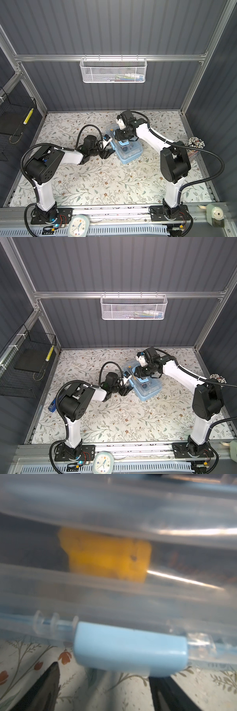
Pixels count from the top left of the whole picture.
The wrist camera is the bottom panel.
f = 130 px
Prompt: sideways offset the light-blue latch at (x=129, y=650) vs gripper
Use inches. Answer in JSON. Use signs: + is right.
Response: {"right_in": 0.5}

